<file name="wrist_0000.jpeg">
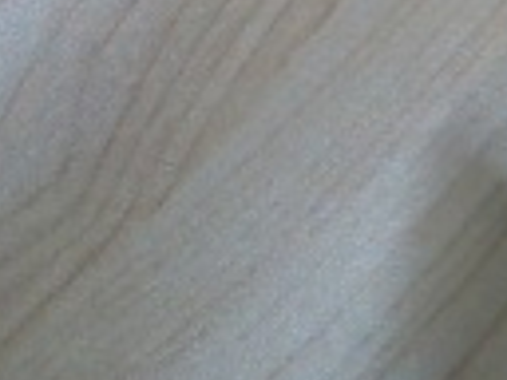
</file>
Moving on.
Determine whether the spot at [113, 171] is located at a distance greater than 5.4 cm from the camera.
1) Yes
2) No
1)

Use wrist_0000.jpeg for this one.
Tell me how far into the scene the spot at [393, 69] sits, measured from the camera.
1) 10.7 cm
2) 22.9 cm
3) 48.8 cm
1)

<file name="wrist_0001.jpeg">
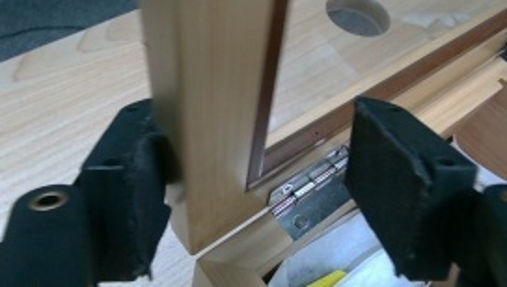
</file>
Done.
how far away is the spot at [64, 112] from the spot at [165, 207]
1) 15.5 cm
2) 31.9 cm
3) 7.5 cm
1)

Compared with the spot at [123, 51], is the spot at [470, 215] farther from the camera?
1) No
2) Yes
1)

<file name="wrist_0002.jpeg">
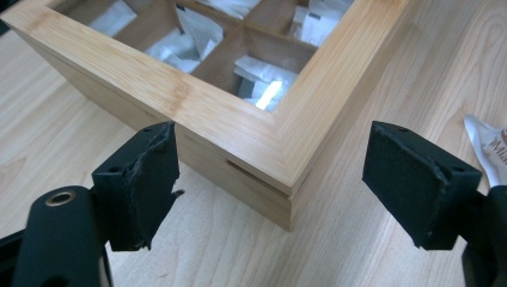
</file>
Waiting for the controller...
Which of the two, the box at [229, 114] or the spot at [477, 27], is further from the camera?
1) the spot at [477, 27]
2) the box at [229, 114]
1)

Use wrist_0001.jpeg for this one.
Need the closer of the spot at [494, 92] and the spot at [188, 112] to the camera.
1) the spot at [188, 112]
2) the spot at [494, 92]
1)

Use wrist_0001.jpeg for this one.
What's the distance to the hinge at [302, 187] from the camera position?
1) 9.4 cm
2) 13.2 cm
2)

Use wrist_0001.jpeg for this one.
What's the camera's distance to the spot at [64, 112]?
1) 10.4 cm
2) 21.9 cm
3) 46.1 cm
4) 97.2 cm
2)

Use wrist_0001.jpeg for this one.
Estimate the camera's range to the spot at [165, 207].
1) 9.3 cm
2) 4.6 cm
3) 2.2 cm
1)

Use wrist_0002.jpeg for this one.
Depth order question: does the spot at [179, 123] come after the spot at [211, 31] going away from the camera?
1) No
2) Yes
1)

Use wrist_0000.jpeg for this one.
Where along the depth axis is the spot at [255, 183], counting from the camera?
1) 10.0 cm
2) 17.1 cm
1)

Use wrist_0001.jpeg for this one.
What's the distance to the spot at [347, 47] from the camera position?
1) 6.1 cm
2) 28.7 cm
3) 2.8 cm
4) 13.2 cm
2)

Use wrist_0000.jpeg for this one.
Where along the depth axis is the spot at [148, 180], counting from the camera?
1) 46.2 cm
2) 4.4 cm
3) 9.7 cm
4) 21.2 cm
3)

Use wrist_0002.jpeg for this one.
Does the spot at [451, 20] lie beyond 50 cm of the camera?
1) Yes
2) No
2)

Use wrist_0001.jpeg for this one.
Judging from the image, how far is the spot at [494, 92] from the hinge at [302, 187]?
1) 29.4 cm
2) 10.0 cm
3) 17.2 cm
2)

